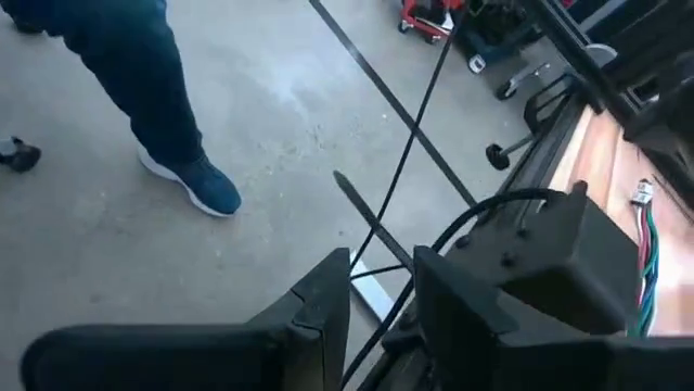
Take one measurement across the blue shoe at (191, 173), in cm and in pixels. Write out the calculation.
Real size: about 8.5 cm
Edges: (183, 185), (204, 156)
Size in pixels = sqrt((204 - 183)^2 + (185 - 156)^2) = 36 px
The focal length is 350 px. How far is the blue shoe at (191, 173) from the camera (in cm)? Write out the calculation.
Depth = focal length * real size / size in pixels = 350 * 8.5 / 36 = 82.6 cm
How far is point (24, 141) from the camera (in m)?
0.727
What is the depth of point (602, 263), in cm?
10.3
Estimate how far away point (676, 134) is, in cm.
17.6
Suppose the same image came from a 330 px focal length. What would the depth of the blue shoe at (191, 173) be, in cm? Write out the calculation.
Depth = focal length * real size / size in pixels = 330 * 8.5 / 36 = 77.9 cm
